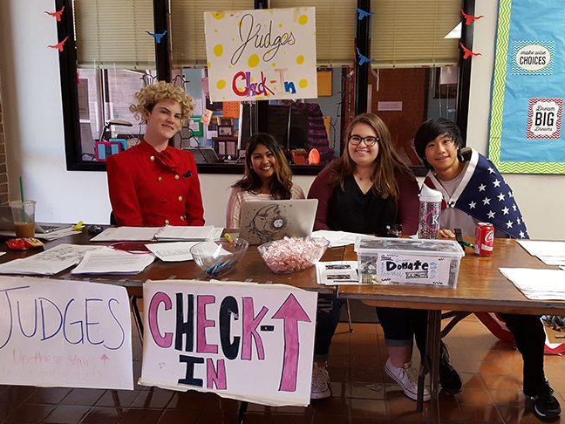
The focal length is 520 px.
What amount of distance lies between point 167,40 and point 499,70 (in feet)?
6.98

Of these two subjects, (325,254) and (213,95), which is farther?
(213,95)

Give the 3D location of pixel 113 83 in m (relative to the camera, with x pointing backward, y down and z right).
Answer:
(-3.64, -0.87, -1.14)

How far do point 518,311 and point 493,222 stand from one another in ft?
2.91

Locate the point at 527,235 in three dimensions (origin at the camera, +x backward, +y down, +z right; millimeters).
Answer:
(-2185, 104, 1059)

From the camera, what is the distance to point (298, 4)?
11.0 feet

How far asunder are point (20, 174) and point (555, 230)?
3615 millimetres

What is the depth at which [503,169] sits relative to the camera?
3.18m

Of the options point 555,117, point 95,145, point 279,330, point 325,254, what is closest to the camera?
point 279,330

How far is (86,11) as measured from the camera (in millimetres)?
3561

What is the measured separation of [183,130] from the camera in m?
3.60

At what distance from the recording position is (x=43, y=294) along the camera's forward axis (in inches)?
63.1

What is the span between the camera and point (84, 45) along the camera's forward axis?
360 centimetres

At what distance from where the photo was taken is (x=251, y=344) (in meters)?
1.52

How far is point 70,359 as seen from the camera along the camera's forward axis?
1.62 meters

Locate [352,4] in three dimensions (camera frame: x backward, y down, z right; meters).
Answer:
(-3.29, -1.32, 0.45)

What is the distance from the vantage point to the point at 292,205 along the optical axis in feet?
5.96

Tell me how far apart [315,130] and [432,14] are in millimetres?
1038

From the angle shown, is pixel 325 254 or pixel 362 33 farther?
pixel 362 33

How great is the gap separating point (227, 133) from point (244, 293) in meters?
2.21

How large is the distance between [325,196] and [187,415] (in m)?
1.07

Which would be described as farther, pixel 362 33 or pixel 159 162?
pixel 362 33

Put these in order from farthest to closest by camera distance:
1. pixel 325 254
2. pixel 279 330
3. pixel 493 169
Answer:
pixel 493 169
pixel 325 254
pixel 279 330
